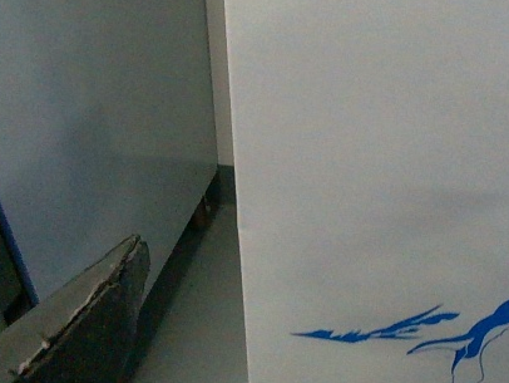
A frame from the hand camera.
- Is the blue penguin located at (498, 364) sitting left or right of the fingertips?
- Right
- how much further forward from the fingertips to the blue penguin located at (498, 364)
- 15.1 cm
